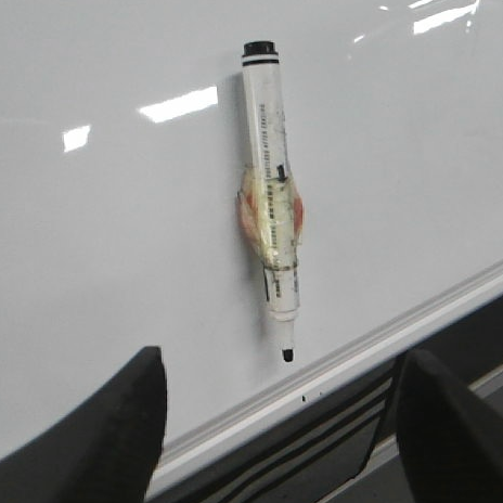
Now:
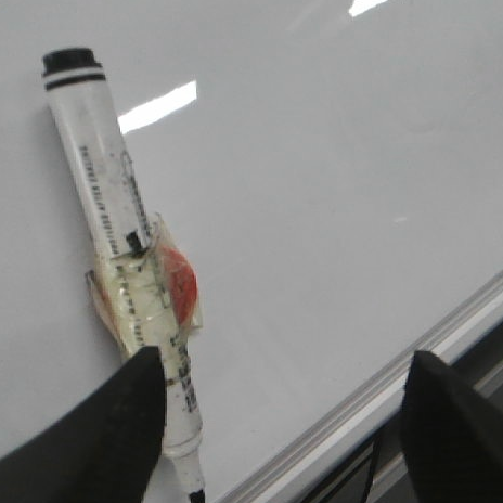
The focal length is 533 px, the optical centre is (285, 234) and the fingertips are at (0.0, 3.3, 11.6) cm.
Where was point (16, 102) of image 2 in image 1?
[215, 70]
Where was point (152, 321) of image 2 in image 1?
[283, 225]
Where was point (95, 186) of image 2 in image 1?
[264, 131]
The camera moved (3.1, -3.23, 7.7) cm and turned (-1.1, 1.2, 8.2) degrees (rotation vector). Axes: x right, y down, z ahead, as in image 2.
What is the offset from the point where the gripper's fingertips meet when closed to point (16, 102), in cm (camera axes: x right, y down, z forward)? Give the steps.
Match in image 1: (215, 70)
Lens distortion: small
Corrected for the turn = (215, 70) rotated by (1.1, -1.2, -8.2) degrees = (180, 71)
Disparity in x = 180 - 16 = 164 px
Pixels from centre = 180 - 285 = -105 px
Depth = (focal length × move right - pixels from centre × move ahead) / disparity = (533 × 3.1 - (-105) × 7.7) / 164 = (1652.3 - (-808.5)) / 164 = 2460.8 / 164 = 15.0 cm
Right of the camera = (x - centre x) × depth / focal length = (16 - 285) × 15.0 / 533 = -7.6 cm
Down from the camera = (y - centre y) × depth / focal length = (102 - 234) × 15.0 / 533 = -3.7 cm
Offset = (right, down, depth) - fingertips = (-7.6, -3.7, 15.0) - (0.0, 3.3, 11.6) = (-7.6, -7.0, 3.4) cm
Would the fingertips close on that exact spot? no
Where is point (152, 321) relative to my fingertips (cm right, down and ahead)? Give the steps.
Match in image 1: (283, 225)
Lens distortion: small
Corrected for the turn = (283, 225) rotated by (1.1, -1.2, -8.2) degrees = (270, 216)
Disparity in x = 270 - 152 = 118 px
Pixels from centre = 270 - 285 = -15 px
Depth = (focal length × move right - pixels from centre × move ahead) / disparity = (533 × 3.1 - (-15) × 7.7) / 118 = (1652.3 - (-115.5)) / 118 = 1767.8 / 118 = 15.0 cm
Right of the camera = (x - centre x) × depth / focal length = (152 - 285) × 15.0 / 533 = -3.7 cm
Down from the camera = (y - centre y) × depth / focal length = (321 - 234) × 15.0 / 533 = 2.4 cm
Offset = (right, down, depth) - fingertips = (-3.7, 2.4, 15.0) - (0.0, 3.3, 11.6) = (-3.7, -0.9, 3.4) cm
Would the fingertips close on that exact spot? no
